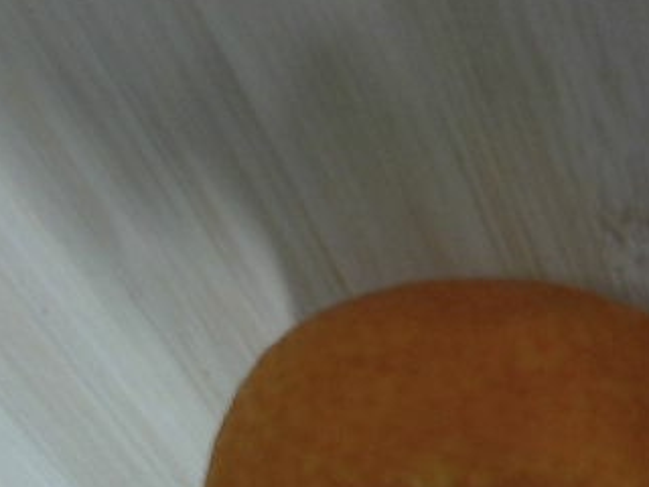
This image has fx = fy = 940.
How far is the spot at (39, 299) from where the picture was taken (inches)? 6.5in
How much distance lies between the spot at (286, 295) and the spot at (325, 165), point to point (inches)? 1.0in
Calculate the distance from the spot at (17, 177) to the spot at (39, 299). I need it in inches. 0.9in
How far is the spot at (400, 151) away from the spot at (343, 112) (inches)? 0.4in
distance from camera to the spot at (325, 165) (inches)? 5.5in
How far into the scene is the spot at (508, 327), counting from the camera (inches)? 5.2in
